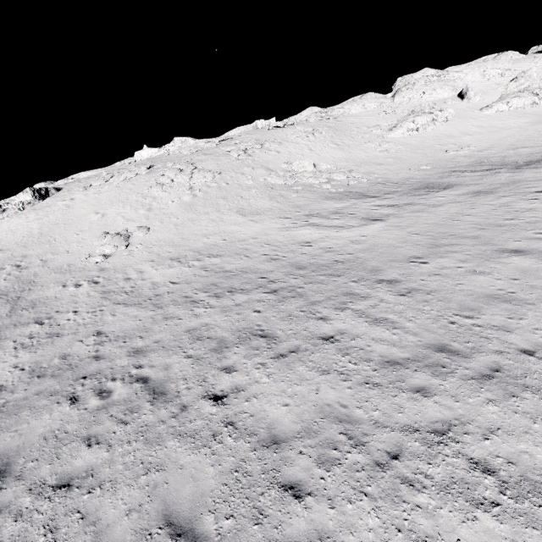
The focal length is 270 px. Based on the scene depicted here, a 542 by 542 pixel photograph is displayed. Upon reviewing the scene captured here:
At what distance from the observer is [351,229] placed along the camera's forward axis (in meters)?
18.5

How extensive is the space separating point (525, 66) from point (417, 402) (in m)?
72.6

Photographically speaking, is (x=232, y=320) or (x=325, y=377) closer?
(x=325, y=377)

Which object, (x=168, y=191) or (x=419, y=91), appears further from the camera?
(x=419, y=91)

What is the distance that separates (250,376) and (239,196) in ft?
69.6

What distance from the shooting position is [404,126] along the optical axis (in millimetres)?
40094

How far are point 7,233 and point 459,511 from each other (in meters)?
38.3

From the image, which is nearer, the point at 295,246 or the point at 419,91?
the point at 295,246

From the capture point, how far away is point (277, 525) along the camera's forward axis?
17.2 feet

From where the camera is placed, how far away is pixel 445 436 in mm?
6254

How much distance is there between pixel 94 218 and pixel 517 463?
1263 inches

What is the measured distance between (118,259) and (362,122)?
44626 millimetres

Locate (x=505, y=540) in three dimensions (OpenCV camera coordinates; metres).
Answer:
(4.05, 4.66, 4.68)

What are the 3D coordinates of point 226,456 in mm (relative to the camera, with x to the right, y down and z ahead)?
(-1080, 4494, 6582)

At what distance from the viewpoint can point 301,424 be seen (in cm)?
701

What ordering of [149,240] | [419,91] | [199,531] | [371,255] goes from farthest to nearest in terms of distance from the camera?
[419,91] → [149,240] → [371,255] → [199,531]

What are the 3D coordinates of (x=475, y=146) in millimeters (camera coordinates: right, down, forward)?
(26131, -15852, 34625)

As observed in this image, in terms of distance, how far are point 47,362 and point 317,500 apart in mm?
11794

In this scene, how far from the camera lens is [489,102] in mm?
44000

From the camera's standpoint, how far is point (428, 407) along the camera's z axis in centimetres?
691

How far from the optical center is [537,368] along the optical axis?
7.50 m

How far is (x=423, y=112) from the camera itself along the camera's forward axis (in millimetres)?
43406

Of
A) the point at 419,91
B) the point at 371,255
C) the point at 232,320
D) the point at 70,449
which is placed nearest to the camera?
the point at 70,449
